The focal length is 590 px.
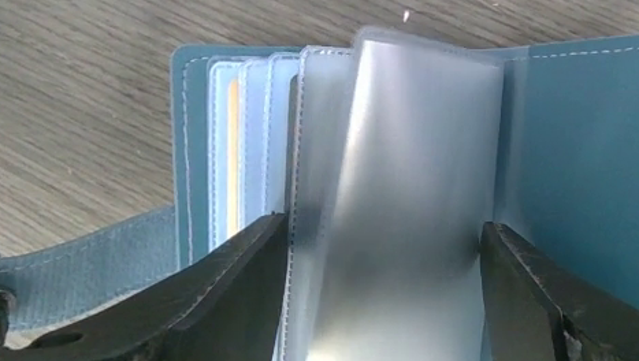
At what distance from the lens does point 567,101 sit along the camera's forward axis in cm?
13.0

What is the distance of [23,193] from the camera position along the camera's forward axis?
0.692 ft

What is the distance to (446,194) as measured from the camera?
0.146 m

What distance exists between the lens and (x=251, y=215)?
160mm

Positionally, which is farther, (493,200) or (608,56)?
(493,200)

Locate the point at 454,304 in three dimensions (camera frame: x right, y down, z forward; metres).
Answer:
(0.035, 0.032, 0.151)

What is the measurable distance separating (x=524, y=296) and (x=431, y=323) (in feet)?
0.184

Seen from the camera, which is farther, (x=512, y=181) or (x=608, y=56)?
(x=512, y=181)

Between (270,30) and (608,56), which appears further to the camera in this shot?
(270,30)

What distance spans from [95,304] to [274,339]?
0.042m

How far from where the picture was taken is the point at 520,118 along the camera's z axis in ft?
0.465

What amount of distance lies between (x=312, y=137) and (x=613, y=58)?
0.240ft

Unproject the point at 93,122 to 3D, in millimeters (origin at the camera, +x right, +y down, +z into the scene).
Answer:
(-72, -19, 199)

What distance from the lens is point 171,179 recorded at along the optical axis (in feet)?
0.634

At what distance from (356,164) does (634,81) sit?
0.065m

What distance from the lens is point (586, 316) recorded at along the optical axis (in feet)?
0.270

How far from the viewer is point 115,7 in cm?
19.2

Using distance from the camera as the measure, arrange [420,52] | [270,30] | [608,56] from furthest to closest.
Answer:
1. [270,30]
2. [420,52]
3. [608,56]

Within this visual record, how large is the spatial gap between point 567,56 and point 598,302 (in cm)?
6.6

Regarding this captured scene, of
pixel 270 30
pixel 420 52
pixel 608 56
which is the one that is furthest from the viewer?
pixel 270 30

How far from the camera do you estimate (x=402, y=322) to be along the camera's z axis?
150 millimetres

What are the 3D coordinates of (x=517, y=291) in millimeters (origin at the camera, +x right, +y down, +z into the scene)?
(35, 20, 102)

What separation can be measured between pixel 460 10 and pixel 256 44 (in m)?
0.061
